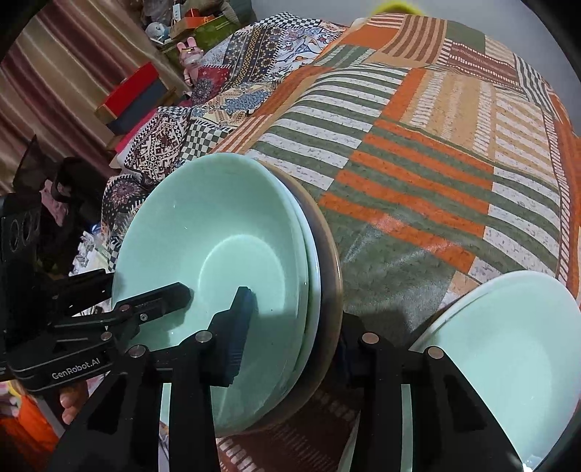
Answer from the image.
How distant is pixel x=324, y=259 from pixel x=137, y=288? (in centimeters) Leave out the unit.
13.3

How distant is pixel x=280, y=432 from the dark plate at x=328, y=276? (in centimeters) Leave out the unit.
11.0

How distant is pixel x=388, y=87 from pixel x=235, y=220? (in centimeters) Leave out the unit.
22.2

